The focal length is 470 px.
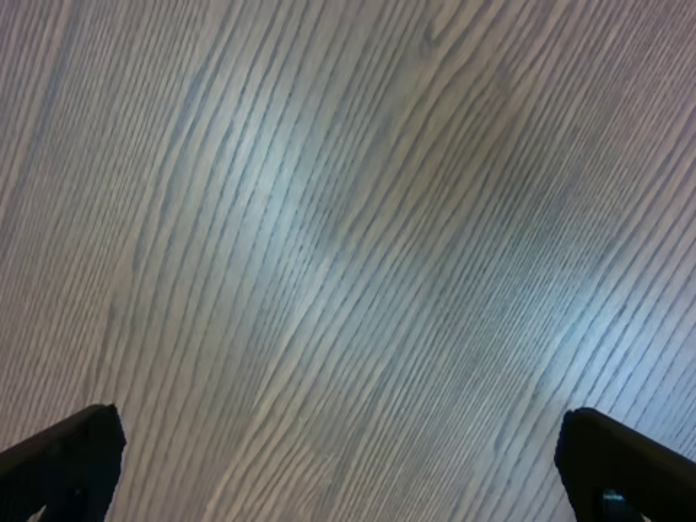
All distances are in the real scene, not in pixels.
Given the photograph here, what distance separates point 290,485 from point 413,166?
0.247 m

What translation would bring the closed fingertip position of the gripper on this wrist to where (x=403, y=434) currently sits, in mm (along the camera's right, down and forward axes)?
(42, 89, 242)

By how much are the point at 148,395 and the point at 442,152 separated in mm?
266

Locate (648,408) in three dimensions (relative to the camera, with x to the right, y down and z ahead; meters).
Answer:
(0.208, 0.102, 0.327)

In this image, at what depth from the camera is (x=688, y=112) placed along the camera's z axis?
288 mm

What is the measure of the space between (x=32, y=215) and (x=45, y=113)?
0.068 m

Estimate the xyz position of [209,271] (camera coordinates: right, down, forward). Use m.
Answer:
(-0.094, 0.007, 0.317)

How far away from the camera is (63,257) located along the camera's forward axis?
31.8cm

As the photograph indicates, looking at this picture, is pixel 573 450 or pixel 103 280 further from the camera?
pixel 103 280

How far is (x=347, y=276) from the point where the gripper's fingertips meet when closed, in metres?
0.222

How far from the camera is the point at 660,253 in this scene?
30.6 cm

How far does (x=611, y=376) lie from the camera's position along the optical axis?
0.324 metres

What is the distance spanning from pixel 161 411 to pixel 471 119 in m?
0.294

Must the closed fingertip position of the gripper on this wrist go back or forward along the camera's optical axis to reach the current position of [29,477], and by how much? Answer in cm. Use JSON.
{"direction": "back", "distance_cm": 2.8}

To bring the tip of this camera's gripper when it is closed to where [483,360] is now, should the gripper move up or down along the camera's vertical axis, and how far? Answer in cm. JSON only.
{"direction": "down", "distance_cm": 3.4}

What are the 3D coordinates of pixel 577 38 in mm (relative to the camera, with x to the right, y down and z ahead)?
(138, -133, 281)

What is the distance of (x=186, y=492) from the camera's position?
1.159 ft

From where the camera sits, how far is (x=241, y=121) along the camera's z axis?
0.973ft

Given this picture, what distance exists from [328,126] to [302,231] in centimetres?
6.9

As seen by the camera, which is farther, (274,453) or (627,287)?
(274,453)

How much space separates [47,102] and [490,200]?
0.293 meters

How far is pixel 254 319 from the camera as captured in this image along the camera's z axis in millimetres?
323

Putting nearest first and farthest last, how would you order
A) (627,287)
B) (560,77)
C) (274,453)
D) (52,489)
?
(52,489) → (560,77) → (627,287) → (274,453)

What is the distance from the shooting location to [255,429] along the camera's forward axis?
0.340 m

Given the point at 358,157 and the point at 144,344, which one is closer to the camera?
the point at 358,157

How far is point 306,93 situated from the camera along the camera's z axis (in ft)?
0.959

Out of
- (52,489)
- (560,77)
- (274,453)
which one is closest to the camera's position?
(52,489)
